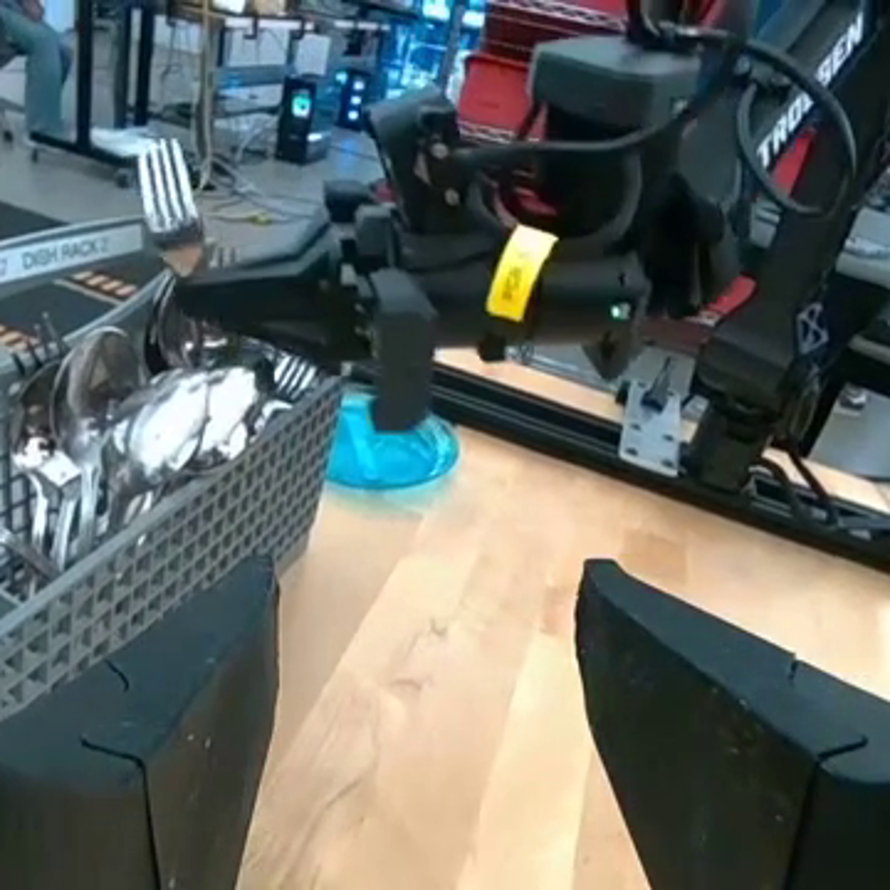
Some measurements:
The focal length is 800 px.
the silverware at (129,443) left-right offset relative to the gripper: Left 4.4 inches.
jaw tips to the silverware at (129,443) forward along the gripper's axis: 8.7 inches.
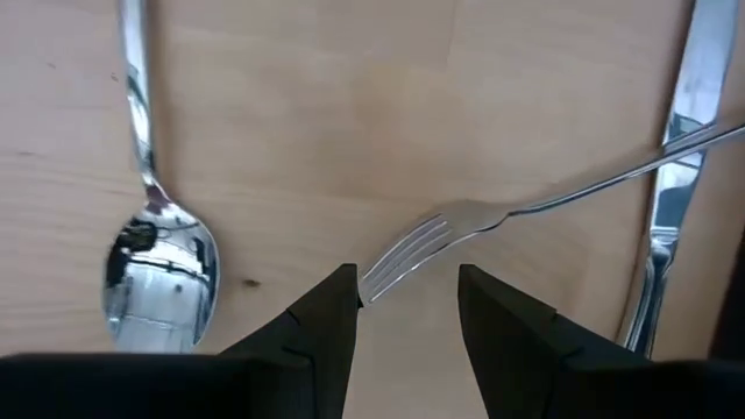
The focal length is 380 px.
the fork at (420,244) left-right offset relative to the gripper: Right 0.2 inches.
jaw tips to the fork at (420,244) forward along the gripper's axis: 0.9 inches.
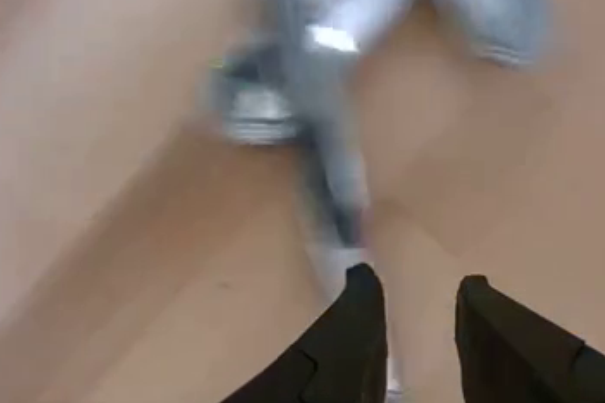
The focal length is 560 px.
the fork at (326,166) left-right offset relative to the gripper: Left 0.8 inches.
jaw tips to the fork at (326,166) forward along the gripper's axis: 1.2 inches.
